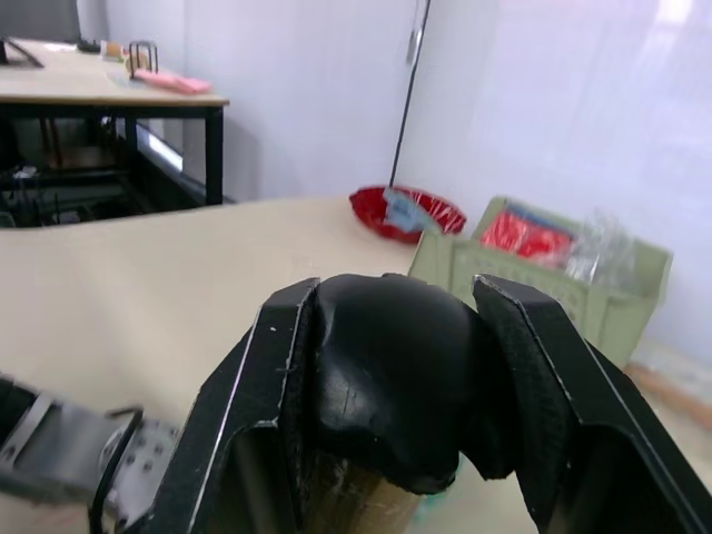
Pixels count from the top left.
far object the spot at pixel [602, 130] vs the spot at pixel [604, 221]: spot at pixel [602, 130]
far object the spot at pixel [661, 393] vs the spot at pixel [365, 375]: spot at pixel [661, 393]
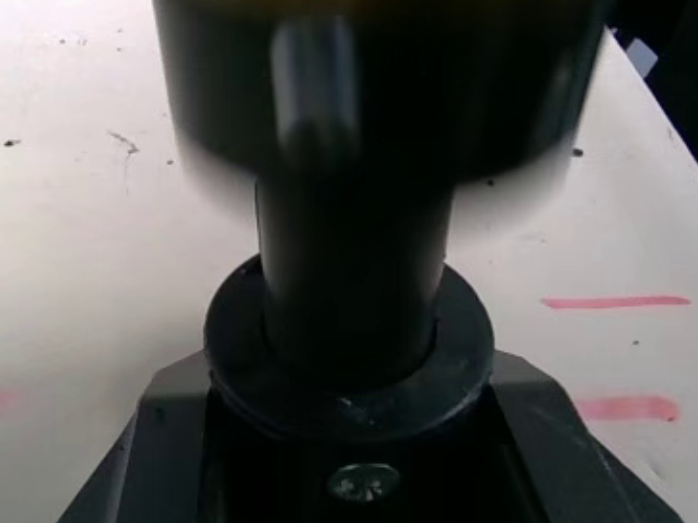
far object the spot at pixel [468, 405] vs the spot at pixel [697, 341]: spot at pixel [697, 341]
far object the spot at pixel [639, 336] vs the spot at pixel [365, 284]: spot at pixel [639, 336]
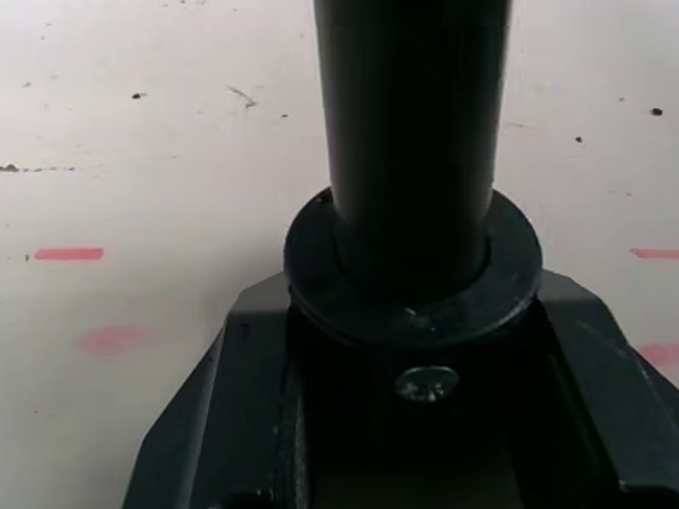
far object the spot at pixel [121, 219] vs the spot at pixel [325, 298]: spot at pixel [121, 219]
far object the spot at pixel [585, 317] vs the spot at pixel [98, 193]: spot at pixel [98, 193]
